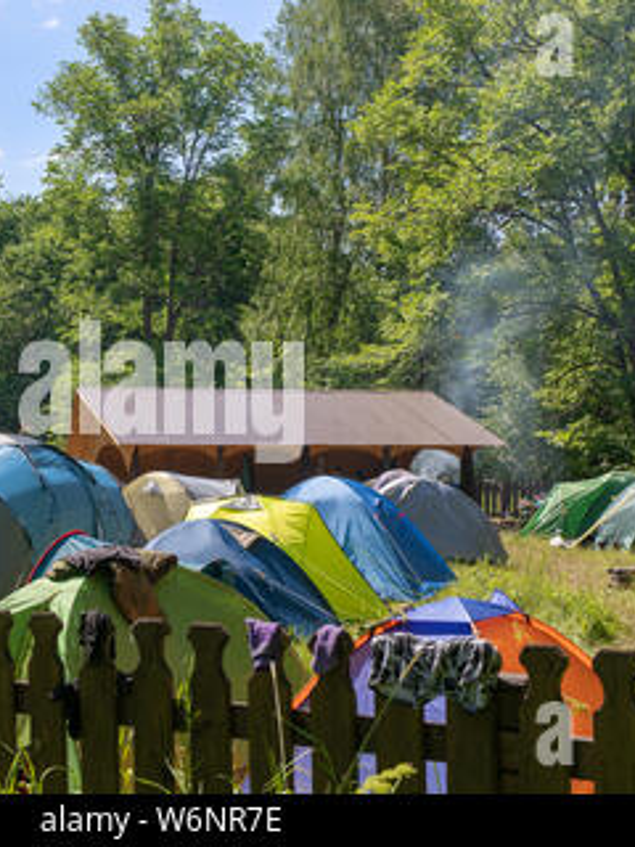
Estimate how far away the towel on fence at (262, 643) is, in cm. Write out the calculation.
Opposite edges: (257, 619), (257, 669)
Physical span ≈ 16.9 cm
Span in pixels = 669 − 619 = 50 px
Focal length ≈ 1060 px
Depth = focal length × physical span / span in pixels = 1060 × 16.9 / 50 = 358.3 cm
